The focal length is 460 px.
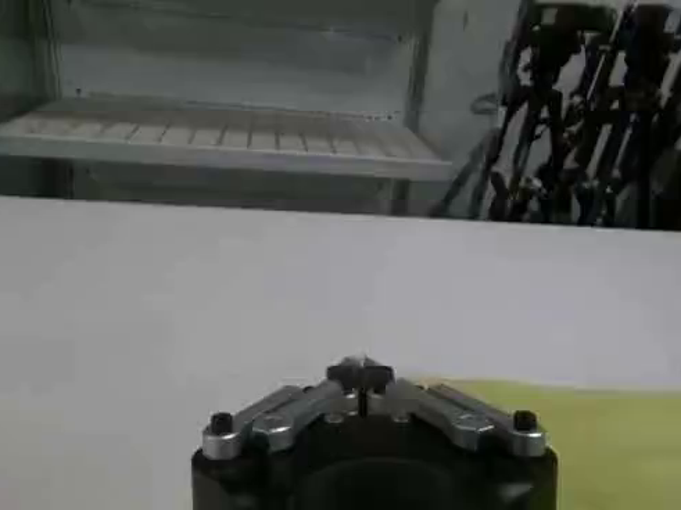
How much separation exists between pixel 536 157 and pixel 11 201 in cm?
103.3

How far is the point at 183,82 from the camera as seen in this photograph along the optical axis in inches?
45.13

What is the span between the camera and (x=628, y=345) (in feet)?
1.098

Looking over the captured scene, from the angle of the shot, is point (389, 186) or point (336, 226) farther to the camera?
point (389, 186)

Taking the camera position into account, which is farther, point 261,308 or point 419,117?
point 419,117

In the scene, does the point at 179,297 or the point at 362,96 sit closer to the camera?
the point at 179,297

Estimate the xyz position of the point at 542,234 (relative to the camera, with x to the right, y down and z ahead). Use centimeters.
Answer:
(22.4, -2.2, 51.0)

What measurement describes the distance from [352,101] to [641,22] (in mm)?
681

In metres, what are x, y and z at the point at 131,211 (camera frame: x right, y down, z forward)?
(-0.202, -0.042, 0.436)

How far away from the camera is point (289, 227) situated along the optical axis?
445 mm

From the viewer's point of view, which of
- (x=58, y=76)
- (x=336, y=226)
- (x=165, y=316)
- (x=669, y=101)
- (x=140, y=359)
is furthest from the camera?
(x=669, y=101)

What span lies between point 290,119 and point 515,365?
963 mm

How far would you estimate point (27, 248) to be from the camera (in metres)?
0.350

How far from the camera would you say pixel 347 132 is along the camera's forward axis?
3.611 feet

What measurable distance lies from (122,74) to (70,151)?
39.0cm

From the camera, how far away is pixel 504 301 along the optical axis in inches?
14.54

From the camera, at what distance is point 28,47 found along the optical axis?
3.324 ft

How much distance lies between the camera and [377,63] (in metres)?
1.203

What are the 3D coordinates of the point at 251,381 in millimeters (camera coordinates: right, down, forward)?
(-50, 71, 255)

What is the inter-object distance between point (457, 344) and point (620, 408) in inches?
3.96

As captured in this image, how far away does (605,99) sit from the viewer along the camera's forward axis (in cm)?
108.6

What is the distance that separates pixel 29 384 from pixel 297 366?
0.141 meters

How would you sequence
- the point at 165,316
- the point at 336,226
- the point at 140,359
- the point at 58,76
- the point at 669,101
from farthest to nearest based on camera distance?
1. the point at 669,101
2. the point at 58,76
3. the point at 336,226
4. the point at 165,316
5. the point at 140,359
